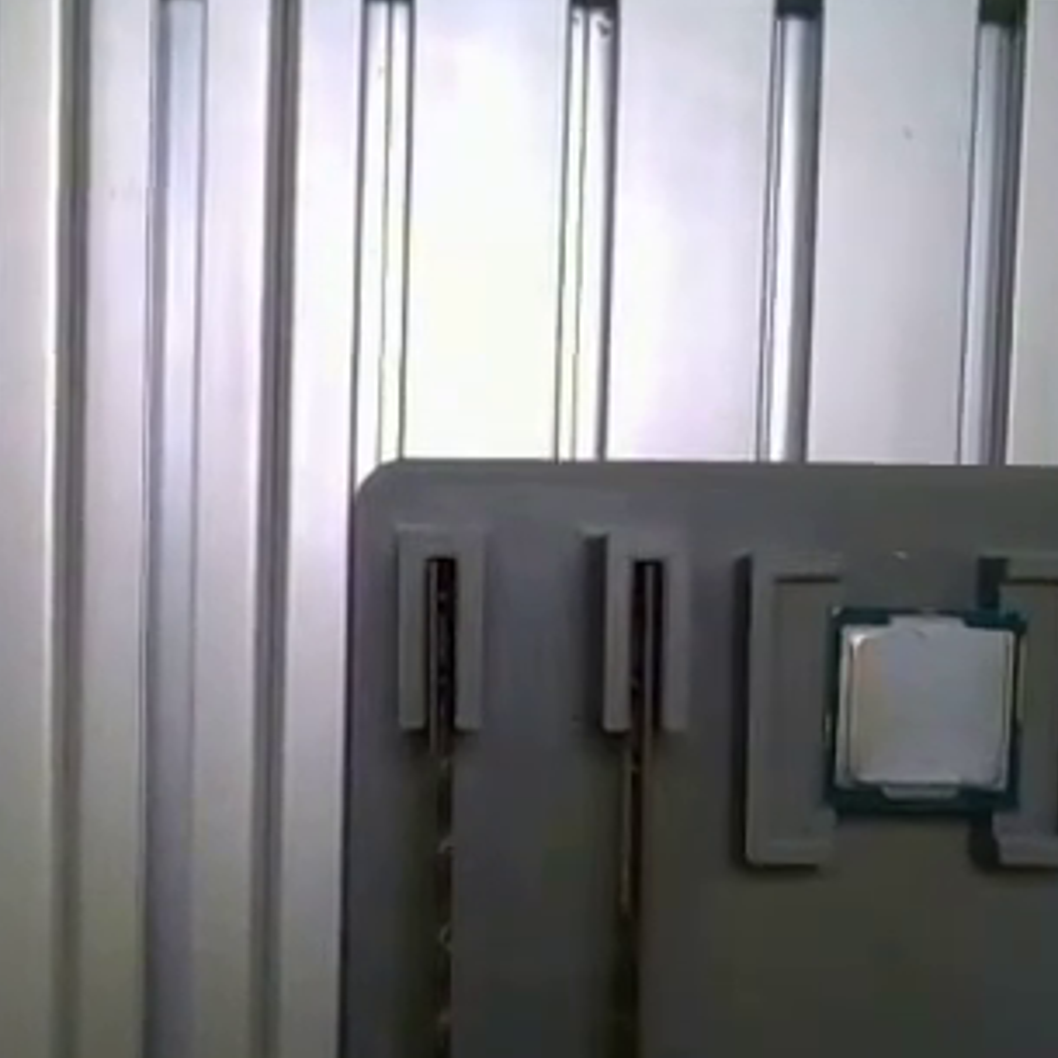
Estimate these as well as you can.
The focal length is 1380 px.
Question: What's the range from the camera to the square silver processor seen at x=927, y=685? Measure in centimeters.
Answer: 24.9 cm

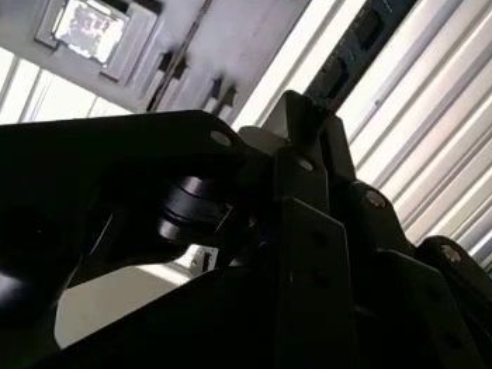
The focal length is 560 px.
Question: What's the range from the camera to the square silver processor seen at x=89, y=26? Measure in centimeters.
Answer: 32.8 cm

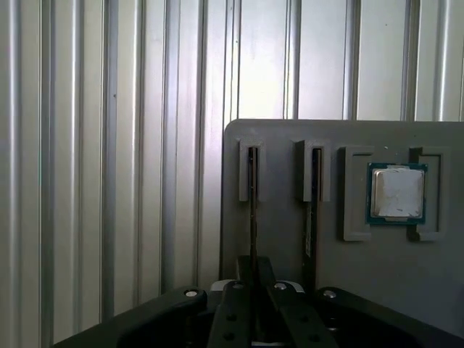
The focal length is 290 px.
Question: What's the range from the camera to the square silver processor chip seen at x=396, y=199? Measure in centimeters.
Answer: 17.1 cm

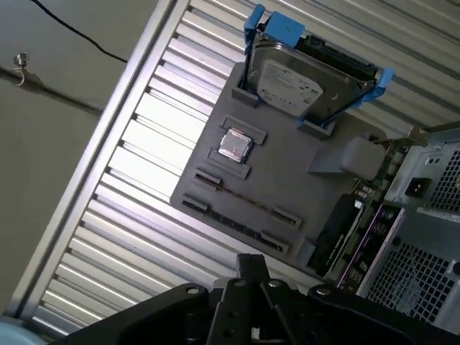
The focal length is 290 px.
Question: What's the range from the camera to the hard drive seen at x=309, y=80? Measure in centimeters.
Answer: 24.7 cm

